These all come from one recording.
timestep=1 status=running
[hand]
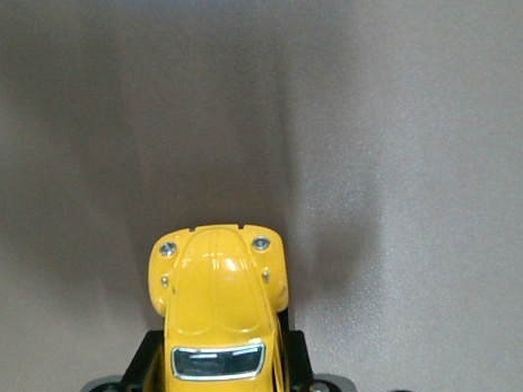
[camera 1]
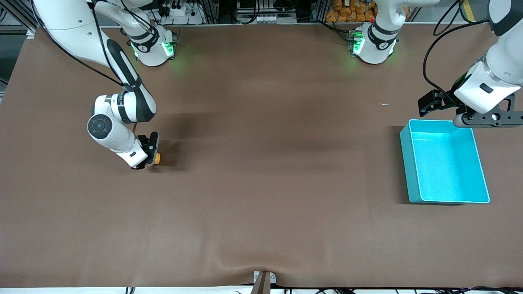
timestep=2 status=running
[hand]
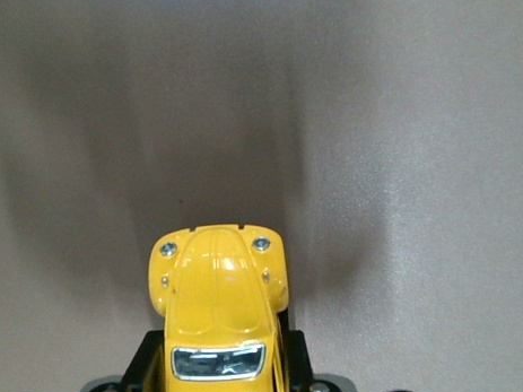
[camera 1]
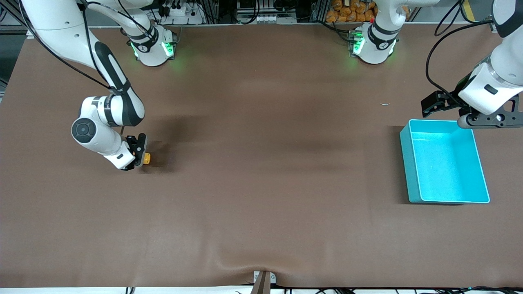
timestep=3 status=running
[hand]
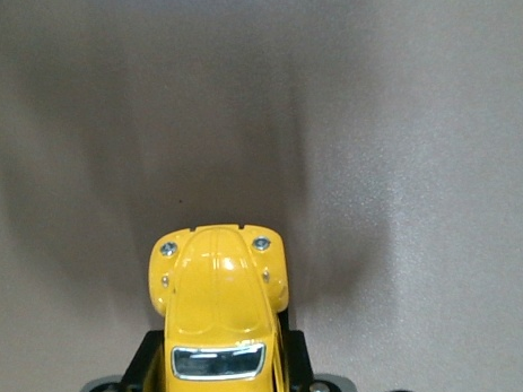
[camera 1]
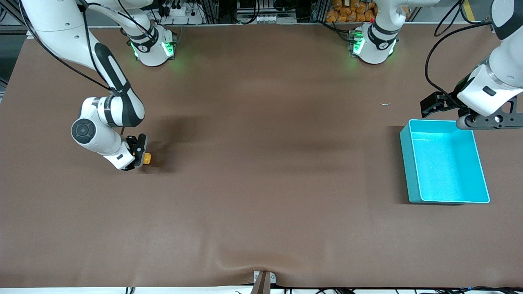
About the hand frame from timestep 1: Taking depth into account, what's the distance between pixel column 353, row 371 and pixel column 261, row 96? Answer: 0.107 m
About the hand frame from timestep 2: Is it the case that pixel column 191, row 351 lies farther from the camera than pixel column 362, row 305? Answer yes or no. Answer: no
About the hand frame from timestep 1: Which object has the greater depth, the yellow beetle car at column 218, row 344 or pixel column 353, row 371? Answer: pixel column 353, row 371
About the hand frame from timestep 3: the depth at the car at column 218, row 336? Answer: 0.123 m
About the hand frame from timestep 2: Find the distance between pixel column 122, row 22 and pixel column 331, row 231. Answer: 0.104 m
